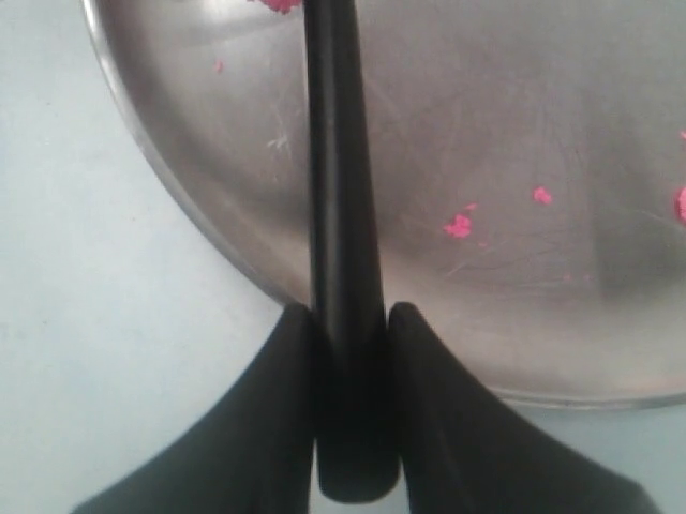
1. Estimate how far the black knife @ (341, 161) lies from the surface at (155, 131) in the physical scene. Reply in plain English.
The direct distance between the surface at (155, 131) and the black knife @ (341, 161) works out to 61 millimeters.
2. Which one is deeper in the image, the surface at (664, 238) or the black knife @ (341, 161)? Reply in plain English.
When the black knife @ (341, 161) and the surface at (664, 238) are compared by camera distance, the farther is the surface at (664, 238).
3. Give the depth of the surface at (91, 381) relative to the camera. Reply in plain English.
Measured from the camera, the surface at (91, 381) is 156 millimeters away.
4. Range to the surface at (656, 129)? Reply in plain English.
From the viewpoint of this photo, the surface at (656, 129) is 156 millimeters away.
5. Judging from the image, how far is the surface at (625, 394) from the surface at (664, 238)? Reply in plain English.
The Euclidean distance from the surface at (625, 394) to the surface at (664, 238) measures 47 millimeters.
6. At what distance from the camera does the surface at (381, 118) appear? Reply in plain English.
Seen from the camera, the surface at (381, 118) lies at a depth of 156 millimeters.
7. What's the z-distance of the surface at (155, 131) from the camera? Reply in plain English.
Seen from the camera, the surface at (155, 131) lies at a depth of 148 millimeters.
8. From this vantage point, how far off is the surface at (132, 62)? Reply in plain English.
From the viewpoint of this photo, the surface at (132, 62) is 148 millimeters away.
